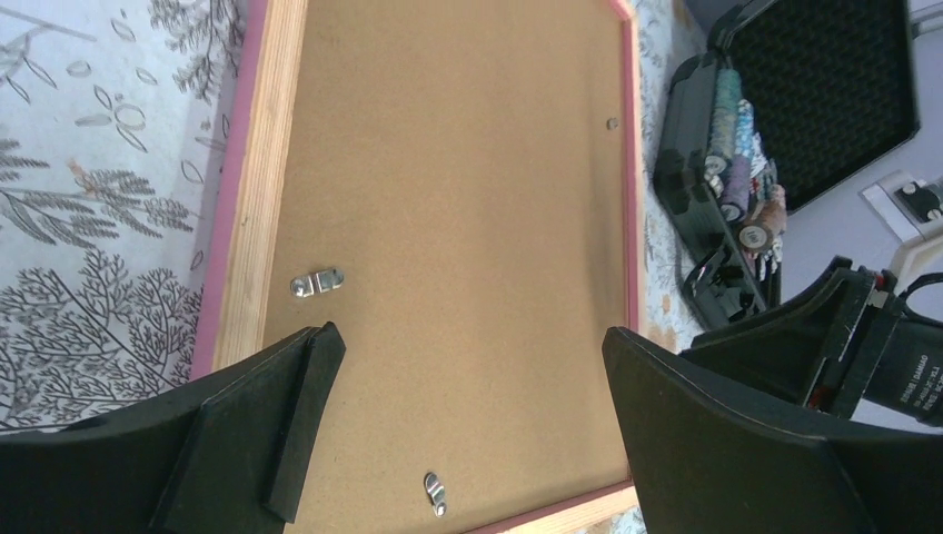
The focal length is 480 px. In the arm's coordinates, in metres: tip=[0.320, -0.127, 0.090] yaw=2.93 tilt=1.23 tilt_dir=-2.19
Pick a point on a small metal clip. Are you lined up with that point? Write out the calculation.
Small metal clip: at (313, 284)
Going straight down, the gripper lands at: (330, 338)
Gap right in the image ~ -0.014 m
Gap up in the image ~ 0.021 m
Image right, in the arm's axes = (cos(yaw), sin(yaw)) = (cos(2.93), sin(2.93)) = (-0.978, 0.210)
Image up, in the arm's axes = (-sin(yaw), cos(yaw)) = (-0.210, -0.978)
Move = gap right * image right + gap up * image up = -0.014 * (-0.978, 0.210) + 0.021 * (-0.210, -0.978) = (0.009, -0.023) m
Goal = tip + move = (0.320, -0.127) + (0.009, -0.023) = (0.329, -0.150) m
Length of the move = sqrt(0.009**2 + (-0.023)**2) = 0.025 m
Lined up (within 0.02 m)? 0.025 >= 0.02, so no
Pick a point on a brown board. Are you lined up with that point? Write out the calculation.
Brown board: at (453, 191)
Going straight down, the gripper lands at: (330, 338)
Gap right in the image ~ 0.065 m
Gap up in the image ~ 0.079 m
Image right, in the arm's axes = (cos(yaw), sin(yaw)) = (cos(2.93), sin(2.93)) = (-0.978, 0.210)
Image up, in the arm's axes = (-sin(yaw), cos(yaw)) = (-0.210, -0.978)
Move = gap right * image right + gap up * image up = 0.065 * (-0.978, 0.210) + 0.079 * (-0.210, -0.978) = (-0.080, -0.064) m
Goal = tip + move = (0.320, -0.127) + (-0.080, -0.064) = (0.240, -0.191) m
Length of the move = sqrt((-0.080)**2 + (-0.064)**2) = 0.102 m
Lined up (within 0.02 m)? 0.102 >= 0.02, so no
